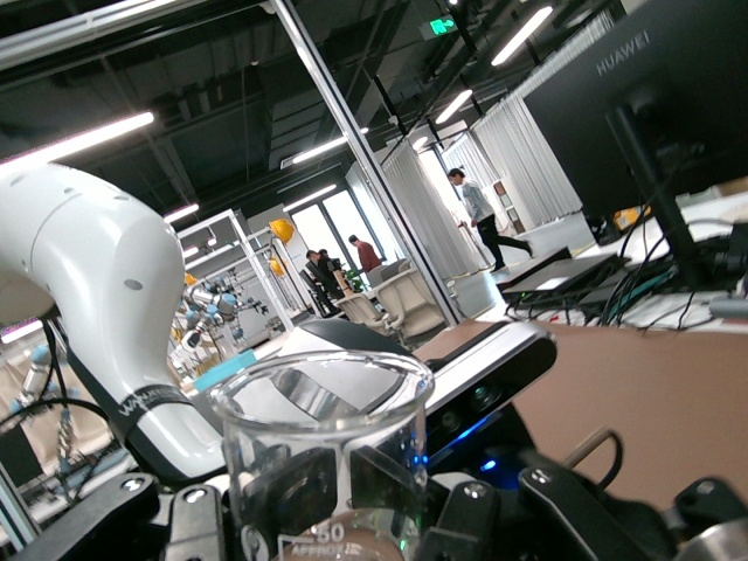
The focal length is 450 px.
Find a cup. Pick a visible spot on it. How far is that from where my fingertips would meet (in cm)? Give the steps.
Where the fingertips would meet: pixel (346, 447), depth ~ 16.4 cm
Cup: pixel (325, 427), depth ~ 9.2 cm
Forward = object depth - fingertip depth = 9.2 - 16.4 = -7.2 cm
Right of the fingertips ~ 0.0 cm
Down from the fingertips ~ -3.0 cm
Distance = sqrt(forward**2 + right**2 + down**2) = sqrt((-7.2)**2 + 0.0**2 + (-3.0)**2) = 7.8 cm
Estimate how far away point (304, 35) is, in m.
1.248
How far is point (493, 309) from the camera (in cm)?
131.2
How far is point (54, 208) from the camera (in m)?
0.422
